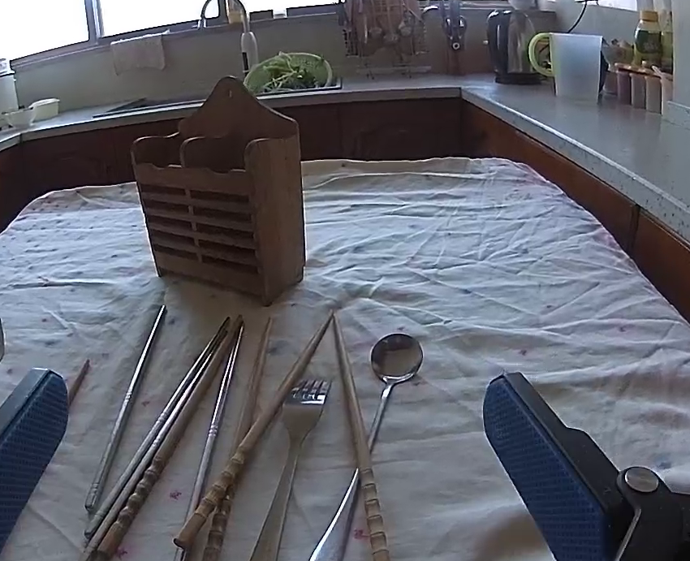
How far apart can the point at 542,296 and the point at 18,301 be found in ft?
1.632

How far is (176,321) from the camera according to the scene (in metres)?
0.399

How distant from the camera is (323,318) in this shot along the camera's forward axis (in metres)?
0.399

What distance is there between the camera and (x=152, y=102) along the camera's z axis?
5.727 ft

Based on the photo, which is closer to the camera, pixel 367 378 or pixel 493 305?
pixel 367 378

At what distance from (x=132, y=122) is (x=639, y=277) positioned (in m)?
1.401

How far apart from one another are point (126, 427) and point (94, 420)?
0.081 feet

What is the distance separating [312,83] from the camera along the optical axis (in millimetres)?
1533

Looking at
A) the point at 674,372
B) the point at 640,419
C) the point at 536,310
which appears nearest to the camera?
the point at 640,419

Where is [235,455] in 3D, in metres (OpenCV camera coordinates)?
(-0.057, 0.096, 0.256)

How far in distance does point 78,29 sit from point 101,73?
0.363 metres

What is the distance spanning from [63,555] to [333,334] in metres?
0.245

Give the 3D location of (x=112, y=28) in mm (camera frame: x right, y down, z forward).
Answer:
(-1038, -1141, 1887)

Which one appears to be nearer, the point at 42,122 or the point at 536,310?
the point at 536,310

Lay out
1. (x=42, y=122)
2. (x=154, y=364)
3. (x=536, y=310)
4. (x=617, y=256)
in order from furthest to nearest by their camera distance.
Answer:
(x=42, y=122)
(x=617, y=256)
(x=536, y=310)
(x=154, y=364)

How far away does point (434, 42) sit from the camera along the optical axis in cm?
162.1

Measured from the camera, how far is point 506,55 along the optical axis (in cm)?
132.9

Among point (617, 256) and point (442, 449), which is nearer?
point (442, 449)

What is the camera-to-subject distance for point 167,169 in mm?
413

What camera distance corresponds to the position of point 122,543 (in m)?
0.208

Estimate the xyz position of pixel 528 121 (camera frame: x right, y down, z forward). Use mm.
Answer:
(342, -279, 839)

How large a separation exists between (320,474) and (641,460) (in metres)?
0.182

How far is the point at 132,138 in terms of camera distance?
138.7cm
